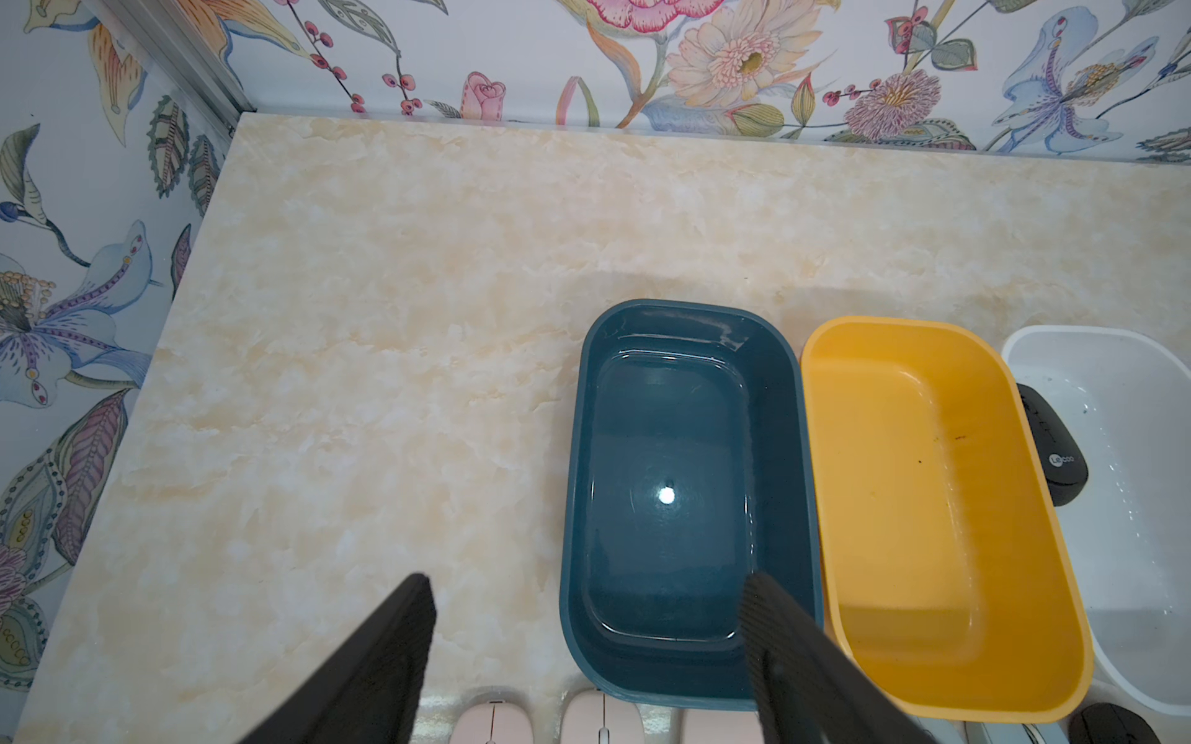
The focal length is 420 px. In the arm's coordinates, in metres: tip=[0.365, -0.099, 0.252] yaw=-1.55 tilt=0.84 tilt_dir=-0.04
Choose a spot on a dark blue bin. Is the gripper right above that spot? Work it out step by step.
Dark blue bin: at (670, 451)
Spot straight below the gripper: (572, 560)
Error right in the image: about 0.082 m
Error up in the image: about 0.075 m
Image right, in the arm's axes = (cos(yaw), sin(yaw)) = (cos(-1.55), sin(-1.55)) = (0.021, -1.000)
Image up, in the arm's axes = (-sin(yaw), cos(yaw)) = (1.000, 0.021)
Move = error right * image right + error up * image up = 0.082 * (0.021, -1.000) + 0.075 * (1.000, 0.021) = (0.077, -0.080) m
Target = tip + move = (0.365, -0.099) + (0.077, -0.080) = (0.442, -0.179) m
Distance to move = sqrt(0.077^2 + (-0.080)^2) = 0.111 m
Lined up (within 0.02 m)? 0.111 >= 0.02, so no
